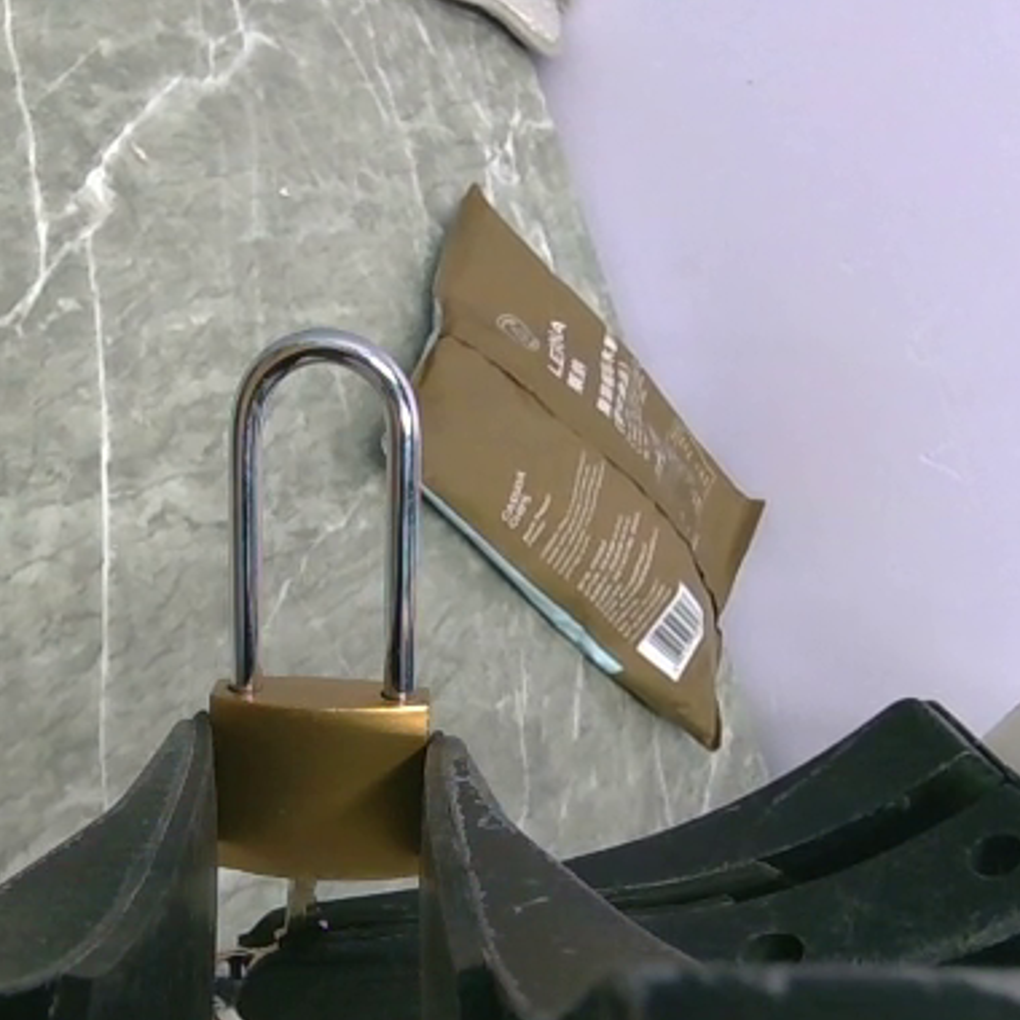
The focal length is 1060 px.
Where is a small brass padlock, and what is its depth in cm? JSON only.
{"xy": [318, 758], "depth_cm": 13.7}
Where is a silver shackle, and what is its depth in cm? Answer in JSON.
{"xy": [312, 344], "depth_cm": 12.8}
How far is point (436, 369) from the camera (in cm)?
49.4
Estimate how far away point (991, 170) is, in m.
0.561
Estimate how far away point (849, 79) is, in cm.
59.1
